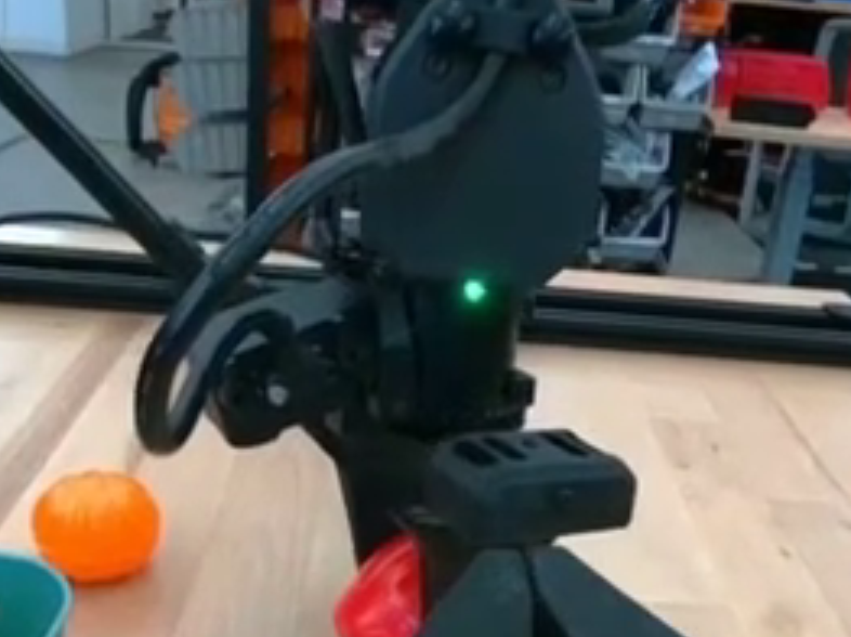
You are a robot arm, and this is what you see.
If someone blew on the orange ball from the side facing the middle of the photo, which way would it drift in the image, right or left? Left.
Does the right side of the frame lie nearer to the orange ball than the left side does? No.
